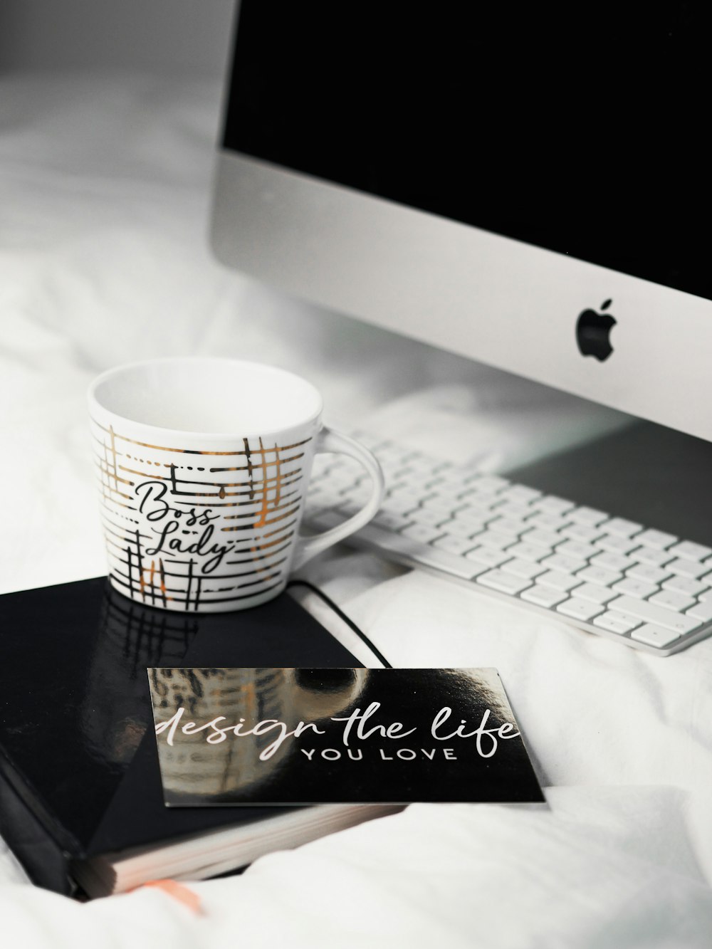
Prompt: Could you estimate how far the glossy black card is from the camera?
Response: Approx. 558mm

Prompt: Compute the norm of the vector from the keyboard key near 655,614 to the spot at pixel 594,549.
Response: Approx. 58mm

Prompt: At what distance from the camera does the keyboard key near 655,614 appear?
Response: Approx. 655mm

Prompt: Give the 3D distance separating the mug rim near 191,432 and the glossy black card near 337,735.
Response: Approx. 146mm

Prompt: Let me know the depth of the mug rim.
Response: Approx. 632mm

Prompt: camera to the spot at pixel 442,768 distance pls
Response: Approx. 549mm

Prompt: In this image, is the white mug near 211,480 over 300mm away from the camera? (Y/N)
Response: Y

